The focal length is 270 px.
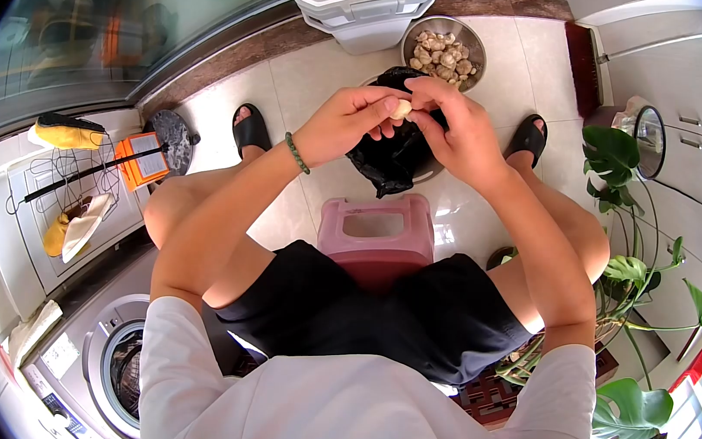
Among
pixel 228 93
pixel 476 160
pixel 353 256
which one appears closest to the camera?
pixel 476 160

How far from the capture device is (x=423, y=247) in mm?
587

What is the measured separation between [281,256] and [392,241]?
25.7cm

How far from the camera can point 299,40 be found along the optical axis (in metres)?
0.651

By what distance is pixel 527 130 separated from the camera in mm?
637

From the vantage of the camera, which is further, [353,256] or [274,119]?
[274,119]

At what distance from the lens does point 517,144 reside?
663mm

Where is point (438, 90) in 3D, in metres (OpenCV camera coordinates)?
(0.073, -0.108, 0.195)

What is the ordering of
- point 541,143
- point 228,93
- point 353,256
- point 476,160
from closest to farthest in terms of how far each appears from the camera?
point 476,160
point 353,256
point 541,143
point 228,93

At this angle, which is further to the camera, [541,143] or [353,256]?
[541,143]

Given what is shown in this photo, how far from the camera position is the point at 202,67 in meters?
0.688

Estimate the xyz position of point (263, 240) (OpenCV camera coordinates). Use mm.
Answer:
(-316, 76, 929)

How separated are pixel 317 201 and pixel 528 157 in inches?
26.14

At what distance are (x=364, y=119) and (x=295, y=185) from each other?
60.5 cm

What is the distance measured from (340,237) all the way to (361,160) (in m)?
0.210

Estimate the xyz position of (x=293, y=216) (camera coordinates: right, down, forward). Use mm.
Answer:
(-191, -11, 872)

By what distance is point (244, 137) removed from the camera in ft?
2.359

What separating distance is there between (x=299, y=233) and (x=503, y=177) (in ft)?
2.404

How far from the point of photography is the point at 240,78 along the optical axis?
0.715 meters

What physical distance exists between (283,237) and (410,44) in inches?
29.58

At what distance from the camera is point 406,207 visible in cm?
73.2

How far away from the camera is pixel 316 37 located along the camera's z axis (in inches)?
25.61

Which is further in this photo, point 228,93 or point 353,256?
point 228,93
